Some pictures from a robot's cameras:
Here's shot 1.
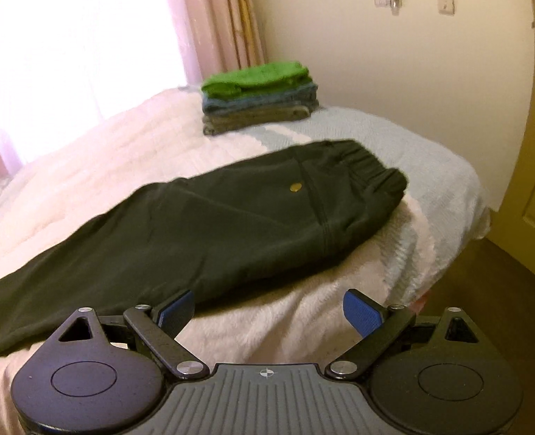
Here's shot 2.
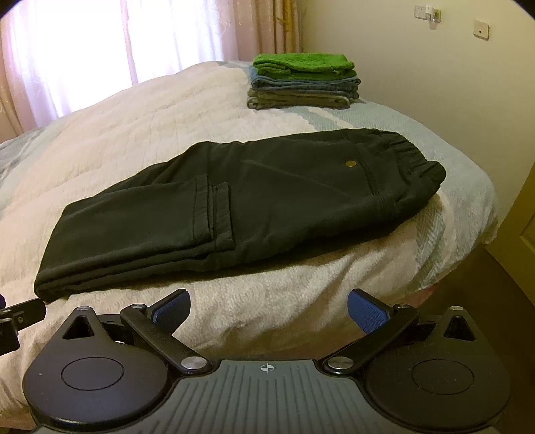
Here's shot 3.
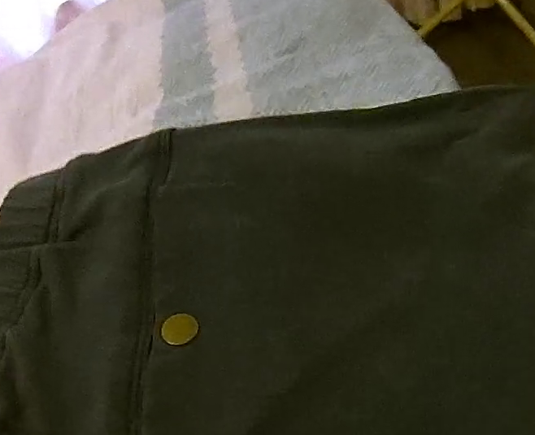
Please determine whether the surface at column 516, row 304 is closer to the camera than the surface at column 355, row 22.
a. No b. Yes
b
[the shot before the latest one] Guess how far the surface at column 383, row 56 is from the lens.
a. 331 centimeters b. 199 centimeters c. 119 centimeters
c
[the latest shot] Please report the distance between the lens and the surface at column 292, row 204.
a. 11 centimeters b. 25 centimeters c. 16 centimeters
b
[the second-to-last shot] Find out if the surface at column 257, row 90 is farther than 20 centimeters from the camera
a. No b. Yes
b
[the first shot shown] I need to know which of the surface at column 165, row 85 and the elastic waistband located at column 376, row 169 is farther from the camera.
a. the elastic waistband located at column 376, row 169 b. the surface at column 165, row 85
b
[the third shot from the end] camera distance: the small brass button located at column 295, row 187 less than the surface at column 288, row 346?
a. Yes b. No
b
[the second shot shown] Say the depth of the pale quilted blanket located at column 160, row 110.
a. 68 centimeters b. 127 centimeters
a
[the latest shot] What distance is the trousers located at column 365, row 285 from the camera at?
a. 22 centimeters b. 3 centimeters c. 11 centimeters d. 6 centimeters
a
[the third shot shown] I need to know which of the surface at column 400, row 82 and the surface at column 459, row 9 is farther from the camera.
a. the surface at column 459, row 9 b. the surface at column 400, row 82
a
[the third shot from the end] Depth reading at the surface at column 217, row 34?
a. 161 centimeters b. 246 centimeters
a
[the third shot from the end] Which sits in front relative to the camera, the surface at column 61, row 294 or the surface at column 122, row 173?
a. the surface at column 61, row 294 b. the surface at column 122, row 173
a
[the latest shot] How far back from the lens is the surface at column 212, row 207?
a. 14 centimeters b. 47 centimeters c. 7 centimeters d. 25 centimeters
d
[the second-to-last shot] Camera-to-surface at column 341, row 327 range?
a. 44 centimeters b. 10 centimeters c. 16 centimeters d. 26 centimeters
d
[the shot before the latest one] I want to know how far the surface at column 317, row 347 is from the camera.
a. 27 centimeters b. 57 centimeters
a
